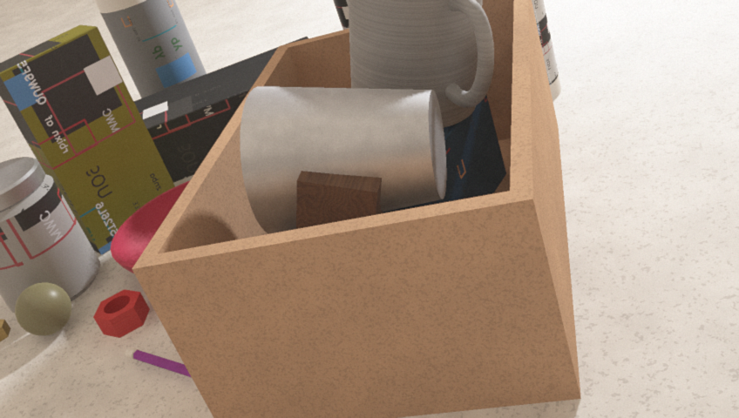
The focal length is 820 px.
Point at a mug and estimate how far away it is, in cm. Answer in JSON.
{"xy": [423, 50], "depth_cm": 50.0}
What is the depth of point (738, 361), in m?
0.398
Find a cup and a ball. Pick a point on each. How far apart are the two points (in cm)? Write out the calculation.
Cup: pixel (340, 145), depth ≈ 43.7 cm
Ball: pixel (43, 309), depth ≈ 59.8 cm
Gap in the image plane ≈ 24.7 cm
Depth gap = 59.8 − 43.7 = 16.1 cm
Straight-line distance = √(gap in the image plane² + depth gap²) = √(24.7² + 16.1²) = 29.5 cm
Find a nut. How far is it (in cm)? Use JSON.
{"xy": [121, 313], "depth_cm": 58.1}
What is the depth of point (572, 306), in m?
0.466
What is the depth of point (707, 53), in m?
0.687
